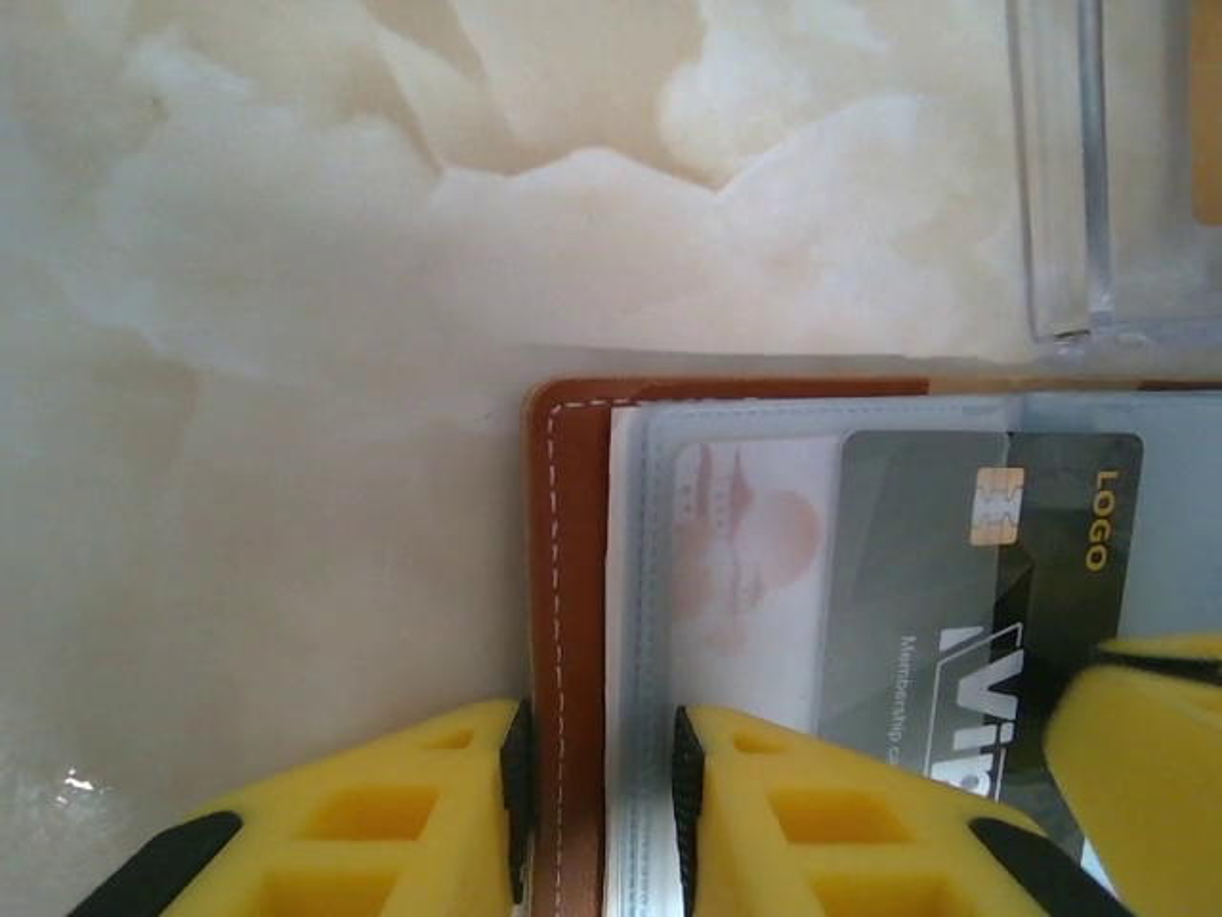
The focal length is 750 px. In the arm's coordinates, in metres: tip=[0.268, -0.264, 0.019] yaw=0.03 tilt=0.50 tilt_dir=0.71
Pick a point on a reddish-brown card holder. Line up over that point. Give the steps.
Reddish-brown card holder: pixel (562, 574)
Where the gripper would land: (604, 739)
Error right in the image ≈ -0.005 m
Error up in the image ≈ 0.022 m
Image right, in the arm's axes = (cos(yaw), sin(yaw)) = (cos(0.03), sin(0.03)) = (1.000, 0.030)
Image up, in the arm's axes = (-sin(yaw), cos(yaw)) = (-0.030, 1.000)
Move = error right · image right + error up · image up = -0.005 · (1.000, 0.030) + 0.022 · (-0.030, 1.000) = (-0.006, 0.022) m
Target = tip + move = (0.268, -0.264) + (-0.006, 0.022) = (0.262, -0.242) m
Length of the move = √((-0.006)² + 0.022²) = 0.023 m
Lined up before moving (within 0.02 m)? 0.023 ≥ 0.02, so no
